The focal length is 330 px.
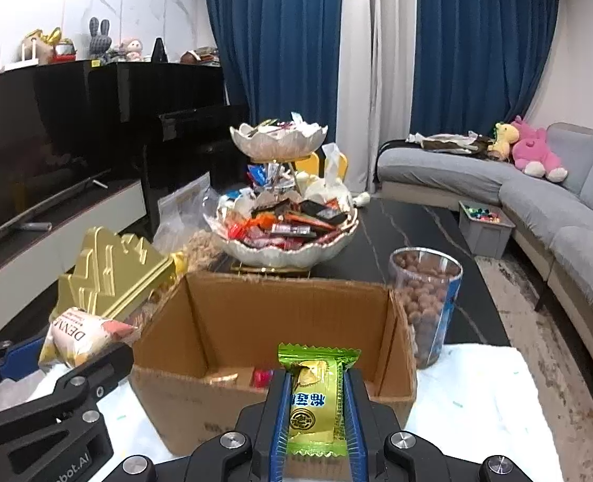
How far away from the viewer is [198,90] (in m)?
2.346

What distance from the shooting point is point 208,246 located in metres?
0.721

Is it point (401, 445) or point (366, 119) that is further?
point (366, 119)

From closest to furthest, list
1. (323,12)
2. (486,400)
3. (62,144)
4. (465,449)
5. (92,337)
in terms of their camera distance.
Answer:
1. (92,337)
2. (465,449)
3. (486,400)
4. (62,144)
5. (323,12)

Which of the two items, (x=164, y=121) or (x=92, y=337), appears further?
(x=164, y=121)

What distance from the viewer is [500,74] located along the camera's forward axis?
199.2 cm

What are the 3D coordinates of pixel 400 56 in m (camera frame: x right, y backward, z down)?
(0.780, -2.203, -1.501)

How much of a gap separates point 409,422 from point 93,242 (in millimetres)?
464

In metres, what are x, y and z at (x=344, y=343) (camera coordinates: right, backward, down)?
(0.054, -0.353, 0.116)

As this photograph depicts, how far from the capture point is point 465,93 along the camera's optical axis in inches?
86.37

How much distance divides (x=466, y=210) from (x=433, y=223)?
97.0cm

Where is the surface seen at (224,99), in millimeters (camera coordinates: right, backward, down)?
(-650, -2712, -1298)

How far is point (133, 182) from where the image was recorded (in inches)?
63.63

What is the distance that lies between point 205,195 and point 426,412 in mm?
608

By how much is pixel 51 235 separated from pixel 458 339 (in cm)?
143.5

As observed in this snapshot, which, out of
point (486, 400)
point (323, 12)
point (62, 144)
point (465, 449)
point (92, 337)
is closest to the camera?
point (92, 337)

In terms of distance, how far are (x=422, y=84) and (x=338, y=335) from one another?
8.270 feet

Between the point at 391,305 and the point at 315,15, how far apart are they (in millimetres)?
2625

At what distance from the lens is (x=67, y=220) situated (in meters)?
1.183

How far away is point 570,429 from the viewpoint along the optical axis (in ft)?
1.891

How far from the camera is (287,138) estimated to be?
57.5 centimetres

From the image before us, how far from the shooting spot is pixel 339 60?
225.7cm

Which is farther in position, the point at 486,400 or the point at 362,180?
the point at 362,180
